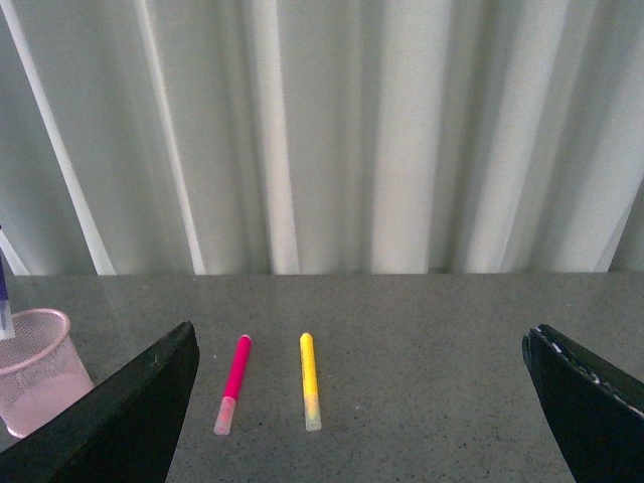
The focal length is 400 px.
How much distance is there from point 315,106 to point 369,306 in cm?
28.8

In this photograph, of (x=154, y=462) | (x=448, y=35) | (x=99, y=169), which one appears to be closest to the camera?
(x=154, y=462)

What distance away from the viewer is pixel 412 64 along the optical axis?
0.493 m

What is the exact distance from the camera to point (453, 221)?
0.662 m

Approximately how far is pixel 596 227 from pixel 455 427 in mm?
411

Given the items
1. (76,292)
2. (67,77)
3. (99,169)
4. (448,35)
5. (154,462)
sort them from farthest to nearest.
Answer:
(76,292) > (99,169) > (67,77) > (448,35) > (154,462)

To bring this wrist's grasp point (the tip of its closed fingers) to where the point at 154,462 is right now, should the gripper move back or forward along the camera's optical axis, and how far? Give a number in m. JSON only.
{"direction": "back", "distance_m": 0.020}

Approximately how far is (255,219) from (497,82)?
0.405m

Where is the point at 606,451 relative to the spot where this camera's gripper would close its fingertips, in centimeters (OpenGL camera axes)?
(4.5, -1.6, 2.6)

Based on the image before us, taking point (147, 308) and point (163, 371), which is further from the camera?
point (147, 308)

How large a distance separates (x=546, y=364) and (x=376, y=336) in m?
0.440

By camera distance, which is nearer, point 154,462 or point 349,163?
point 154,462

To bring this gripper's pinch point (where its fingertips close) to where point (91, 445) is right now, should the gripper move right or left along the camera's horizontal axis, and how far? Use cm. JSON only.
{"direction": "left", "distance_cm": 4.4}

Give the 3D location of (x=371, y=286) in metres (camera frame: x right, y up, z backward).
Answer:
(0.077, -0.062, -0.623)

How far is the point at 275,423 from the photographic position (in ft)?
1.343

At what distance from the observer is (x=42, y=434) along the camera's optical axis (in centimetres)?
6.3

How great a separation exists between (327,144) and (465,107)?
201 mm

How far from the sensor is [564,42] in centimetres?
48.4

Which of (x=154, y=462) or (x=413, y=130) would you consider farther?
(x=413, y=130)

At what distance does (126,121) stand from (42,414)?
0.396m

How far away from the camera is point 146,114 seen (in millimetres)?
578

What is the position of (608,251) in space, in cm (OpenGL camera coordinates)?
(45.5, -0.7, -63.1)

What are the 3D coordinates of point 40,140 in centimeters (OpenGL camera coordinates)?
(-41.3, 15.6, -58.1)

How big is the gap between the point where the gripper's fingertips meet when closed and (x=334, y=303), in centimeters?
49.2

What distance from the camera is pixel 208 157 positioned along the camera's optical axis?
580 millimetres

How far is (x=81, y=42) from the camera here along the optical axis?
0.505 metres

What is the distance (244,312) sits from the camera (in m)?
0.573
